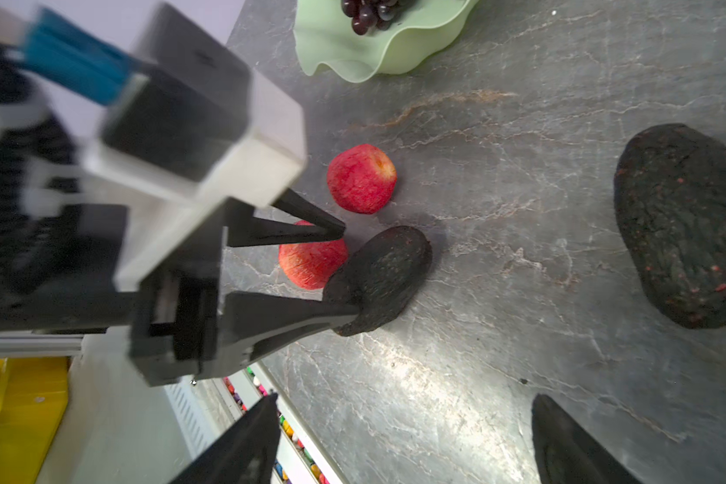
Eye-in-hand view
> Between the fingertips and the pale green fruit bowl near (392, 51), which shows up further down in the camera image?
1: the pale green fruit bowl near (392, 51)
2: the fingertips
2
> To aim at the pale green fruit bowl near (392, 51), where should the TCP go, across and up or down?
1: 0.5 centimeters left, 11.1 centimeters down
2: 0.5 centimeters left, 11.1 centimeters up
2
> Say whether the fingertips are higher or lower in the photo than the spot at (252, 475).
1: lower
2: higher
2
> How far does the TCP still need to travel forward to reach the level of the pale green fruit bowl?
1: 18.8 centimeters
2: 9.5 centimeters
1
